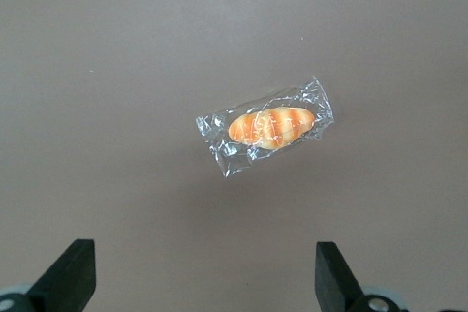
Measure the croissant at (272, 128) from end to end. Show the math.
Actual size ≈ 13.0 cm
Edges: (230, 136), (313, 121)
Size in the image = √((313 − 230)² + (136 − 121)²) = 84 px
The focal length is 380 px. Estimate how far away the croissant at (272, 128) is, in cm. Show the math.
Distance from the camera = focal length × actual size / size in the image = 380 × 13.0 / 84 = 58.8 cm
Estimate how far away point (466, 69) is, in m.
0.58
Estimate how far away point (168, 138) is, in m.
0.60
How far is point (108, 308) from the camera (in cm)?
64.1
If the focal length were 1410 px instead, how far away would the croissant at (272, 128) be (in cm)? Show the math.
Distance from the camera = focal length × actual size / size in the image = 1410 × 13.0 / 84 = 218.2 cm
